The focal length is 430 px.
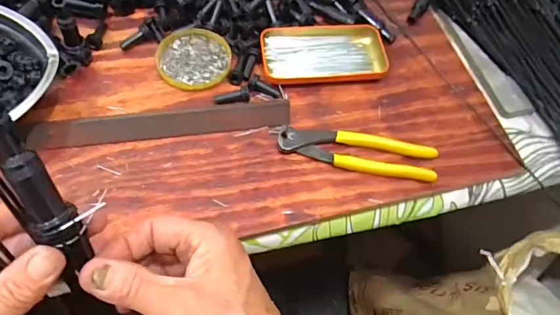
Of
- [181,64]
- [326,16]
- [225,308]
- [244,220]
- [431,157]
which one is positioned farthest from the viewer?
[326,16]

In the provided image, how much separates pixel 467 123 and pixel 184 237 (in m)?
0.368

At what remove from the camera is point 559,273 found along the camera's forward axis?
2.467ft

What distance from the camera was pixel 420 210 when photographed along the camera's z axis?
18.40 inches

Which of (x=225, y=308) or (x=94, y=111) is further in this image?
(x=94, y=111)

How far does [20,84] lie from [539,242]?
2.060ft

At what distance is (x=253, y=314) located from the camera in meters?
0.240

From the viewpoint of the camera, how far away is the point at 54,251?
0.230 meters

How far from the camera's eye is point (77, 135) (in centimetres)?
44.3

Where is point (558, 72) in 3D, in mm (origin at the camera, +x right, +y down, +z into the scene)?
(335, -102, 521)

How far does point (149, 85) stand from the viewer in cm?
49.7

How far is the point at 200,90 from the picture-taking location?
1.605ft

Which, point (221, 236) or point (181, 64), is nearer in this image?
point (221, 236)

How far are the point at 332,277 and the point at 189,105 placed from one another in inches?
33.31

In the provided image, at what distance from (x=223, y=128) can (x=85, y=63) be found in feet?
0.588

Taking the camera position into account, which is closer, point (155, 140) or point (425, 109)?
point (155, 140)

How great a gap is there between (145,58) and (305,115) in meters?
0.205

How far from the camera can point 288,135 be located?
452 millimetres

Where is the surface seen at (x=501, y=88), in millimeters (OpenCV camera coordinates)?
(276, -86, 537)

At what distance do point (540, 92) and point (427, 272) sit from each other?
68.0 centimetres

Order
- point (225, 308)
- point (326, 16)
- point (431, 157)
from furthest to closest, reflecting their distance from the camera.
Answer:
1. point (326, 16)
2. point (431, 157)
3. point (225, 308)

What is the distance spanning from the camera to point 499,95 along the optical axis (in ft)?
1.746

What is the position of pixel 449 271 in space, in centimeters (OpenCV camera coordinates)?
(41.8, 28.0, 106.6)
